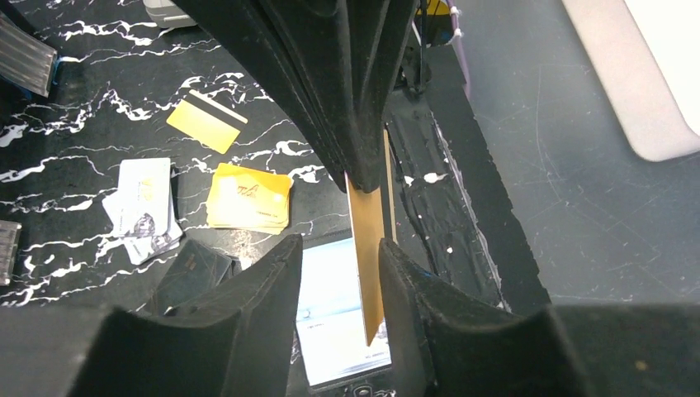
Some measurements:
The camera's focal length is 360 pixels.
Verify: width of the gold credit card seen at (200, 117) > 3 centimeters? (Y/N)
Y
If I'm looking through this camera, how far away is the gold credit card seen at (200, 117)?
44.2 centimeters
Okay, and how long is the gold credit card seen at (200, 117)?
8.6 centimeters
